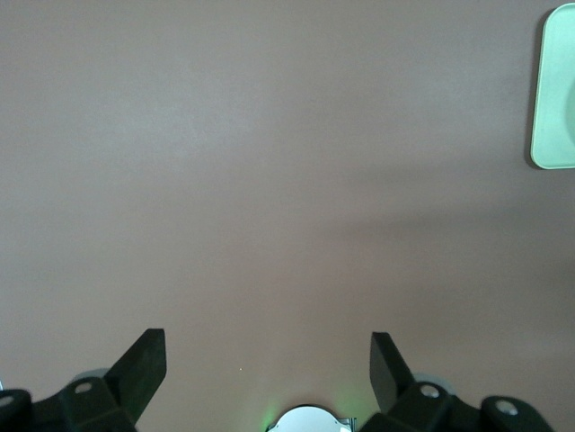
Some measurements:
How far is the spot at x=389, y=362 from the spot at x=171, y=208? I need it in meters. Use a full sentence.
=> In the real scene, the spot at x=389, y=362 and the spot at x=171, y=208 are separated by 0.595m, point to point.
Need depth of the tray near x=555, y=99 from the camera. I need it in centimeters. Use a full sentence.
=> The estimated depth of the tray near x=555, y=99 from the camera is 59.7cm.
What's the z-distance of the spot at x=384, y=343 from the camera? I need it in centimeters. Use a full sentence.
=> The spot at x=384, y=343 appears at a camera distance of 13.6cm.
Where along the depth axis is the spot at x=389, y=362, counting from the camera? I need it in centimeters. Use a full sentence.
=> The spot at x=389, y=362 has a depth from the camera of 12.4cm.
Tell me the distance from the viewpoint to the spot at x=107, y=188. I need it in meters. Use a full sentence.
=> Seen from the camera, the spot at x=107, y=188 lies at a depth of 0.648m.
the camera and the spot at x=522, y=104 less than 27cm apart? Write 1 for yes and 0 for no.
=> 0
